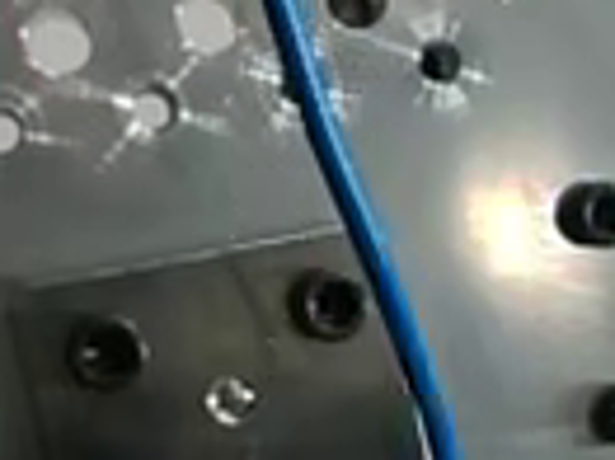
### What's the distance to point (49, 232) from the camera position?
19.4 cm

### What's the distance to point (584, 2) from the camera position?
20.5 cm

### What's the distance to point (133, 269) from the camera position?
19.3 cm

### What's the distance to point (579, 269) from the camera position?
20.5 cm

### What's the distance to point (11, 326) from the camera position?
19.4 cm

